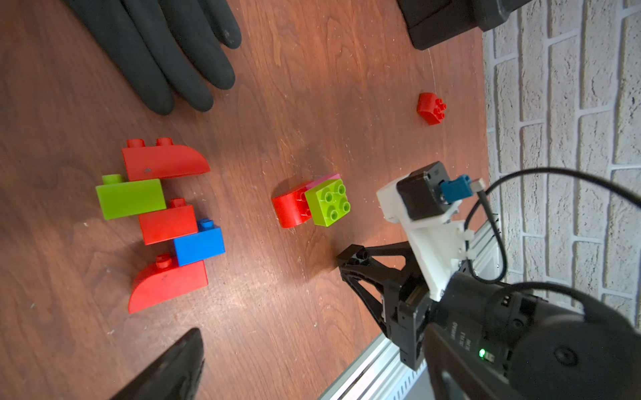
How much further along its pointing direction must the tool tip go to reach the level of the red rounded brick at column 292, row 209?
5.4 in in the pointing direction.

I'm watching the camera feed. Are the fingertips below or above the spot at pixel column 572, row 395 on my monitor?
In the picture, the fingertips are above the spot at pixel column 572, row 395.

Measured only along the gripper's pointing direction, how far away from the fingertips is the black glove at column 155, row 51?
It's 4.5 in.

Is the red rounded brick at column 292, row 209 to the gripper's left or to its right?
My answer: left.

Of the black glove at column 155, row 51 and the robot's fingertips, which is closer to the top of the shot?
The black glove at column 155, row 51 is closer to the top edge than the robot's fingertips.

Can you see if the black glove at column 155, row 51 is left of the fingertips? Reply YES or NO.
YES

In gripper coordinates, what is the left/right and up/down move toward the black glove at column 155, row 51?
Shift 4.2 in to the left and 4.2 in up.

